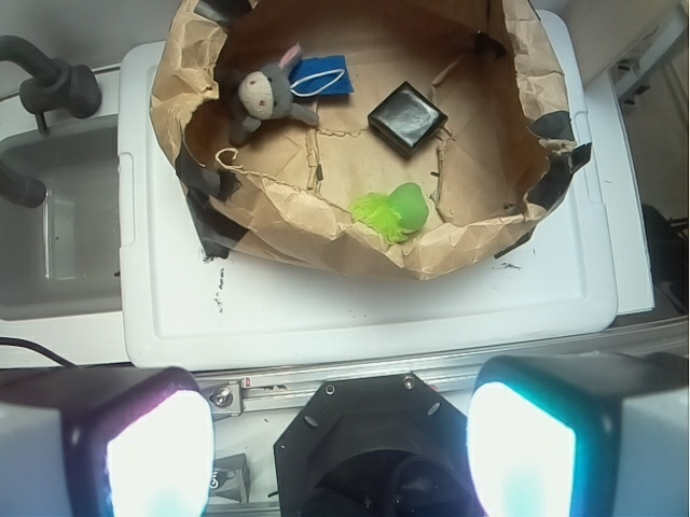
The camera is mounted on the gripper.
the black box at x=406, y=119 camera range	11 in
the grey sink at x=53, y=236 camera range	12 in
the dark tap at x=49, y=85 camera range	11 in
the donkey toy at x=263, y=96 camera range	10 in
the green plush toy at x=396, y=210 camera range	10 in
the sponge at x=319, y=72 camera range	11 in
